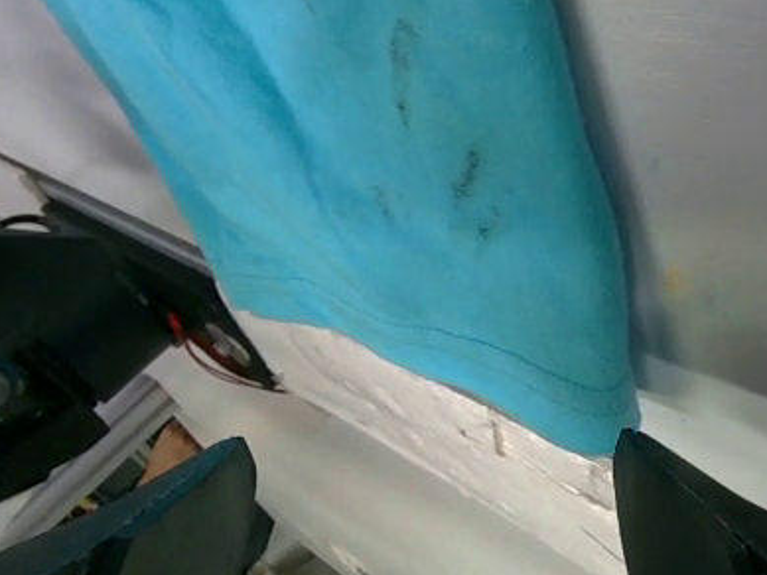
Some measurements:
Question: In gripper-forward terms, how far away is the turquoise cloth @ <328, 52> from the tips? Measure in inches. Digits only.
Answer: 2.2

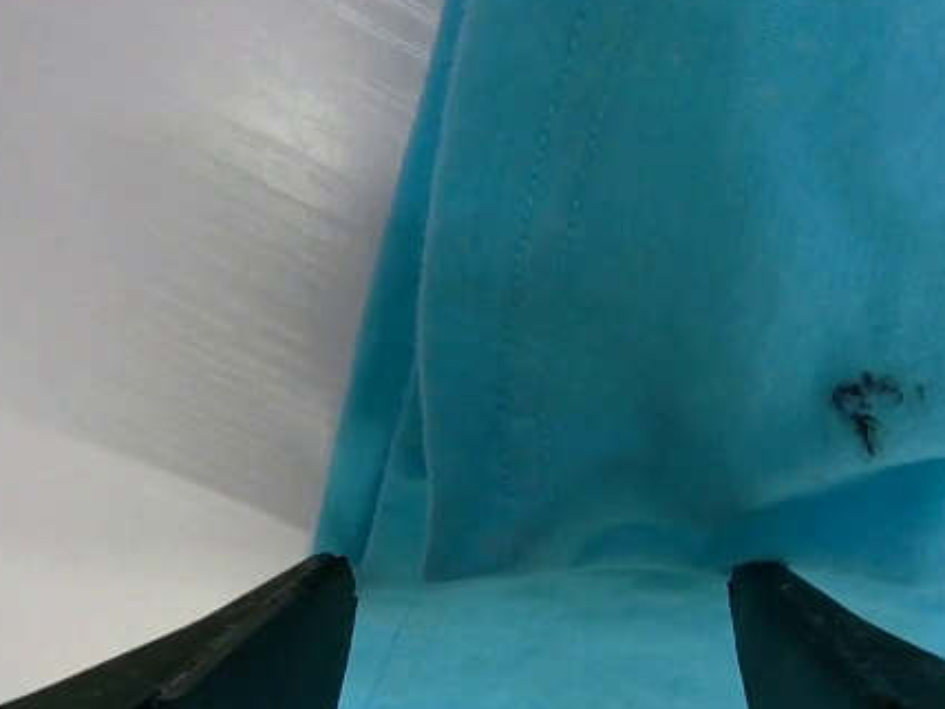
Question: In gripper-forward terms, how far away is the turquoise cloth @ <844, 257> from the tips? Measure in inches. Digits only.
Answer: 0.6

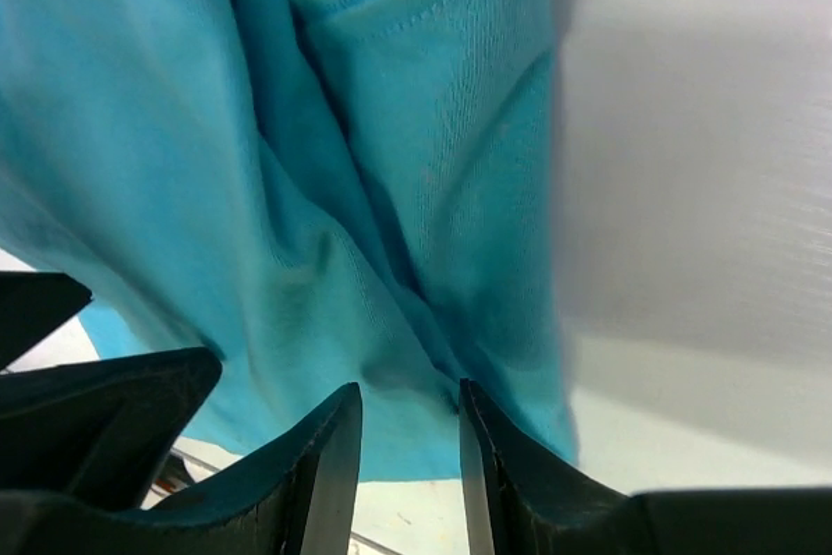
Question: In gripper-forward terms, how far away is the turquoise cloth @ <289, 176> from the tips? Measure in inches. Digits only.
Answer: 1.0

